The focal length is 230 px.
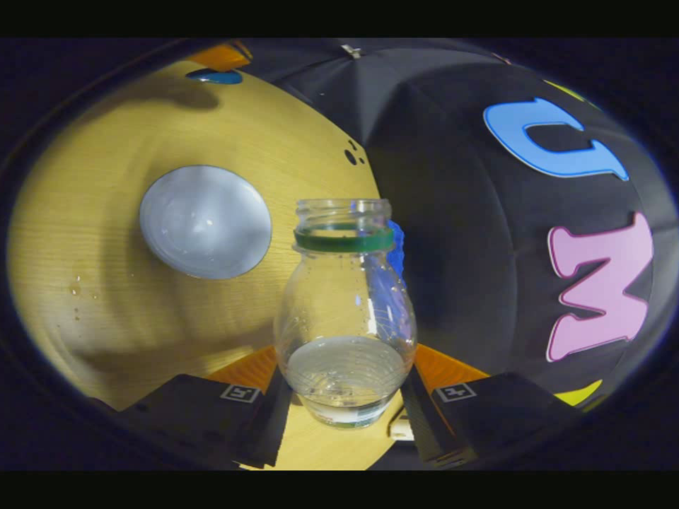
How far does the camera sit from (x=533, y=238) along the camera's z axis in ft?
1.01

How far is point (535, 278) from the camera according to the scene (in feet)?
0.98

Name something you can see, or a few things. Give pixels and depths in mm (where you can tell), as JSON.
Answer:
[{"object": "lid", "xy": [215, 75]}, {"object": "teacup", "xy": [204, 221]}, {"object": "uncapped bottle", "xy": [344, 311], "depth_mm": 84}]

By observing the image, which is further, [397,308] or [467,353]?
[467,353]

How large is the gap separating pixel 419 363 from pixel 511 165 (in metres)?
0.46

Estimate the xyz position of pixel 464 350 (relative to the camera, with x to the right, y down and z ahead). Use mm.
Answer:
(251, 210, 377)

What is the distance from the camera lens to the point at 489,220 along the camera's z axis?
0.37 meters

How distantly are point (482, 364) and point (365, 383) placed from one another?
415mm

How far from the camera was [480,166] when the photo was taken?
383 mm

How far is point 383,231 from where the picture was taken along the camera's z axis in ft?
0.28

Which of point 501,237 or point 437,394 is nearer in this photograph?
point 437,394

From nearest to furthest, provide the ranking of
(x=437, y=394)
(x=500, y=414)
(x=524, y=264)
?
(x=500, y=414) < (x=437, y=394) < (x=524, y=264)

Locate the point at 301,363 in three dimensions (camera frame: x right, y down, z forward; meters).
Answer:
(-0.016, 0.051, 0.086)

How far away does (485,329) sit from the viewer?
1.169ft

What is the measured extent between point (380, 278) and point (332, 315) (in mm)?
24

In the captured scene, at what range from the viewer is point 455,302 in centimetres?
40.8

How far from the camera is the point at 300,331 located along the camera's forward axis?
87mm

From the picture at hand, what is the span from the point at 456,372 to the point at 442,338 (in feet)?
1.26
